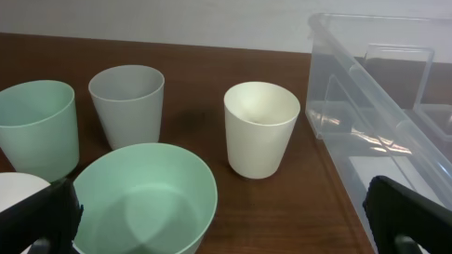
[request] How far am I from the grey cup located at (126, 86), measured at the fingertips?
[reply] around 290 mm
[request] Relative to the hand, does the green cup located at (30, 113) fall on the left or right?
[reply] left
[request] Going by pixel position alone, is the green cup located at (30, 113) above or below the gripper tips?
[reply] above
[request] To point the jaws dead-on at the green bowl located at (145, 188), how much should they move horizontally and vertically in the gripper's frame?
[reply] left: 80 mm, then down: 150 mm
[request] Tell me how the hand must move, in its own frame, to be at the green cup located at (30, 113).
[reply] left: 205 mm, then down: 90 mm, then forward: 200 mm
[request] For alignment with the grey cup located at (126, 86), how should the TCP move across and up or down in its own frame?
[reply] left: 117 mm, then down: 84 mm
